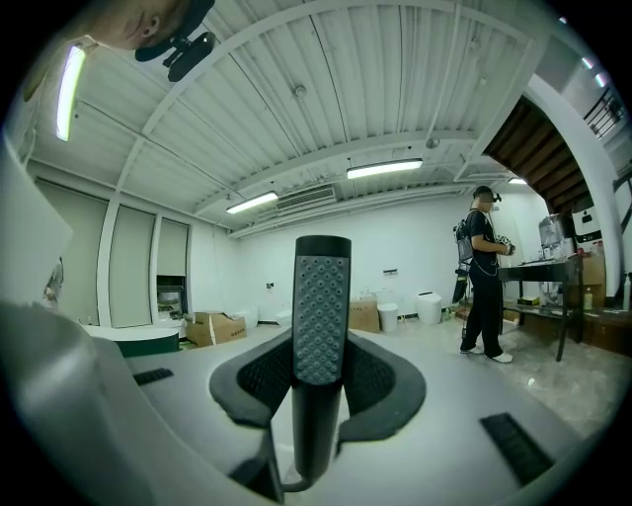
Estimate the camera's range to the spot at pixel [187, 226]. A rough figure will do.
approx. 2.8 m
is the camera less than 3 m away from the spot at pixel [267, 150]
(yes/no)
yes
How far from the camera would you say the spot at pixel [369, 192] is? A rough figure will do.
approx. 3.2 m
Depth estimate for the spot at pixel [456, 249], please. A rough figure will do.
approx. 2.6 m
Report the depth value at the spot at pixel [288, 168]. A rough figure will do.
approx. 2.0 m
